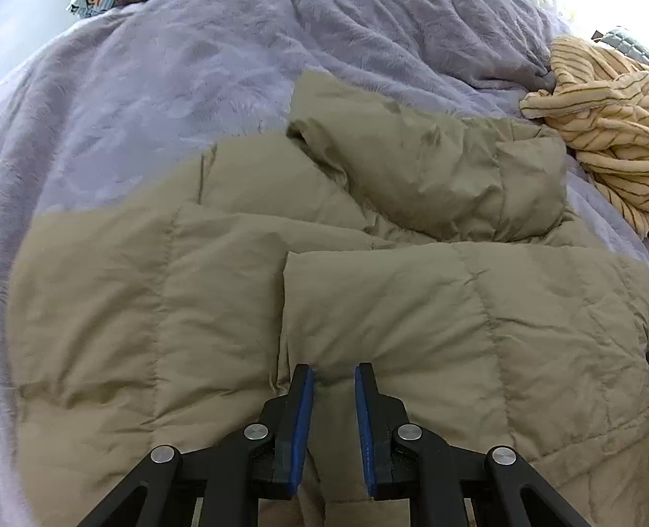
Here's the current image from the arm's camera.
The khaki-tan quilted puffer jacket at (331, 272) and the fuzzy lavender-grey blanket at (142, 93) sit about twenty-nine centimetres from each other.
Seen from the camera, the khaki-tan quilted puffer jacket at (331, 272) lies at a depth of thirteen centimetres.
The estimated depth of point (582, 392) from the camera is eleven centimetres.
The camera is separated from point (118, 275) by eleven centimetres.
